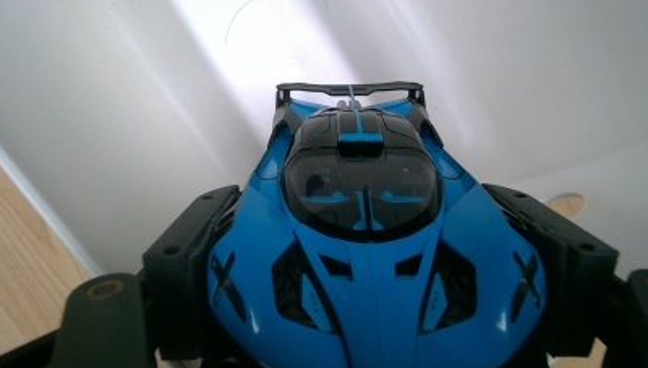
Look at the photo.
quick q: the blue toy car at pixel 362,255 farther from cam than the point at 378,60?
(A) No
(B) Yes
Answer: (A)
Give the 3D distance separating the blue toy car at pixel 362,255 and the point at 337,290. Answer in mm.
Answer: 8 millimetres
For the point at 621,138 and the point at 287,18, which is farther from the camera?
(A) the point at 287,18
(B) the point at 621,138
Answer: (B)
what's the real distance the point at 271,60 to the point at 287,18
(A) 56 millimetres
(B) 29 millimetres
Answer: (B)
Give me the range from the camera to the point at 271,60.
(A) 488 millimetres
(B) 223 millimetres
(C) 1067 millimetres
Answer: (B)
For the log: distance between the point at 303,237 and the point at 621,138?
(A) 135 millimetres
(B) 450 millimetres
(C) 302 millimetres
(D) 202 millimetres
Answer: (C)
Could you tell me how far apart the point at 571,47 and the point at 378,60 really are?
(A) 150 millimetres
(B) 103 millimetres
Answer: (A)
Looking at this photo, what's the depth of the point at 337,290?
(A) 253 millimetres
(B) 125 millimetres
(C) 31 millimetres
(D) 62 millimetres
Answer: (D)
